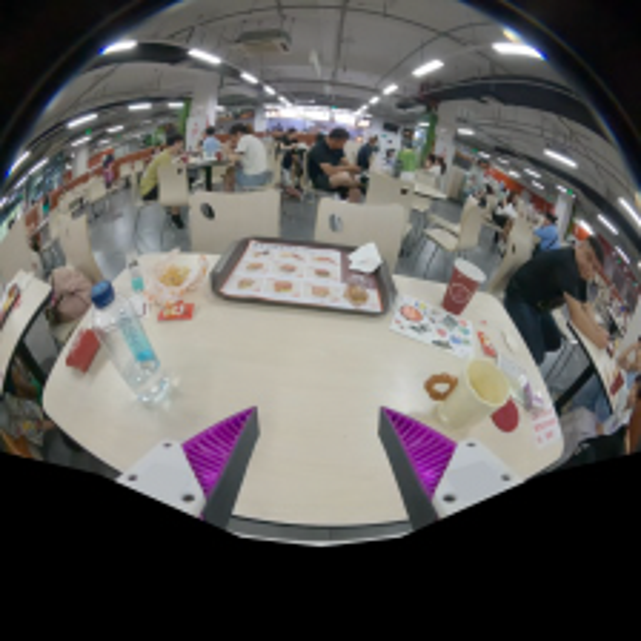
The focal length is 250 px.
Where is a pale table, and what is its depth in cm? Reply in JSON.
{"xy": [316, 373], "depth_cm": 40.6}
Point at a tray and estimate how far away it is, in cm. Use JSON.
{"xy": [301, 276], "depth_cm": 59.7}
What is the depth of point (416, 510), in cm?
6.6
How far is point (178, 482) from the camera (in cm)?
6.2
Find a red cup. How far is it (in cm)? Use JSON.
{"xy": [462, 287], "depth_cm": 52.3}
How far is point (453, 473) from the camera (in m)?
0.069
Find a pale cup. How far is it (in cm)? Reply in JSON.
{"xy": [487, 384], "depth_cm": 33.3}
